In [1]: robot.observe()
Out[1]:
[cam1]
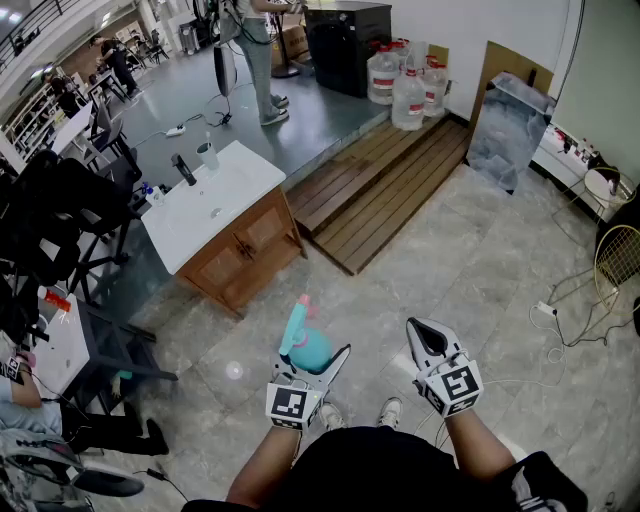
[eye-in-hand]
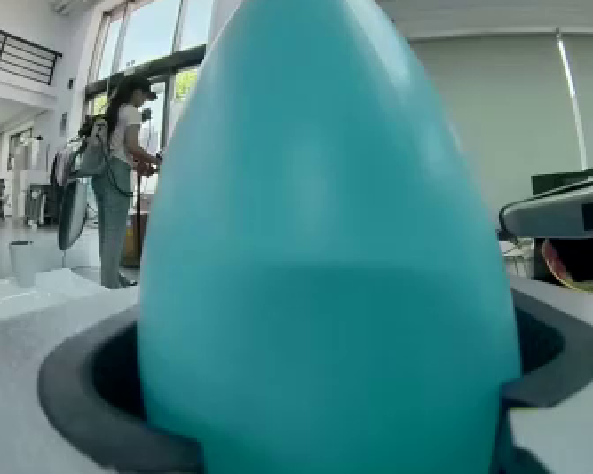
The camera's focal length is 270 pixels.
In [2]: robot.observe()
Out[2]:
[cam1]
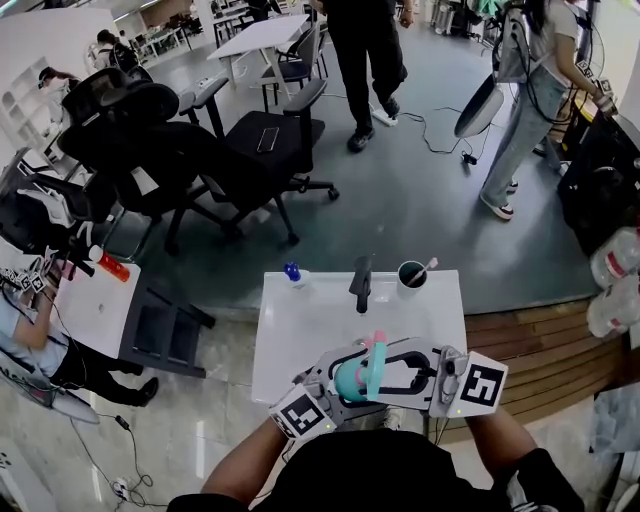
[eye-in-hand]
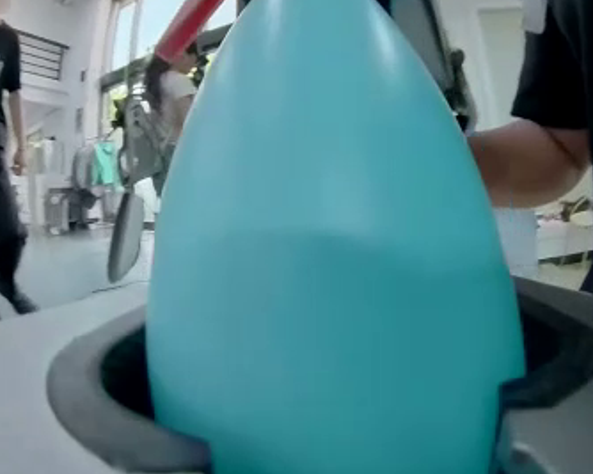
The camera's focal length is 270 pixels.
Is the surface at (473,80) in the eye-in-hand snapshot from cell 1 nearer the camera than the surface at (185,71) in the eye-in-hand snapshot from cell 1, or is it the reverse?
The surface at (473,80) in the eye-in-hand snapshot from cell 1.

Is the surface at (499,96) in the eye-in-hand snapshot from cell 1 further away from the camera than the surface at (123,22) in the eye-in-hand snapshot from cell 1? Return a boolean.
False

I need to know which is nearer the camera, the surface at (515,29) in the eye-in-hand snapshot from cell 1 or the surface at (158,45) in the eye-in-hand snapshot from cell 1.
The surface at (515,29) in the eye-in-hand snapshot from cell 1.

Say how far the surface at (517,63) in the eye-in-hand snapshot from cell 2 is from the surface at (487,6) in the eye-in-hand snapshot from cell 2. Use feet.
2.1 ft.

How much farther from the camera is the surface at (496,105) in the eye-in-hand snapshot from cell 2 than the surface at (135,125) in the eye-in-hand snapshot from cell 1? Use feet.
0.8 ft.

